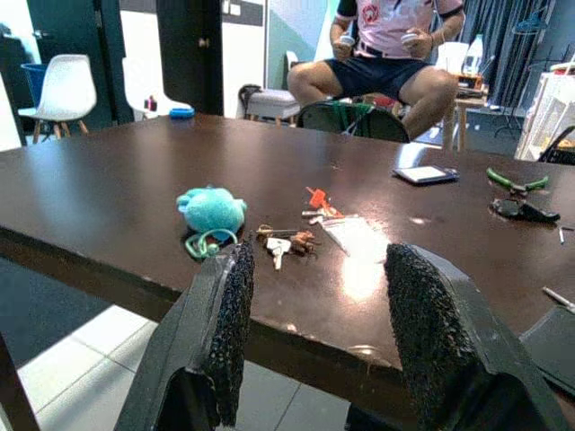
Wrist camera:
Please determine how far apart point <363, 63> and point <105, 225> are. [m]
About 1.336 m
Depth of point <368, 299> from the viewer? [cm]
About 32.1 cm
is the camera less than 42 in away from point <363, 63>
No
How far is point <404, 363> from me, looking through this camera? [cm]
About 9.7 cm
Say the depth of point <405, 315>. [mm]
About 98 mm
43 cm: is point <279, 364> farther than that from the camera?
No
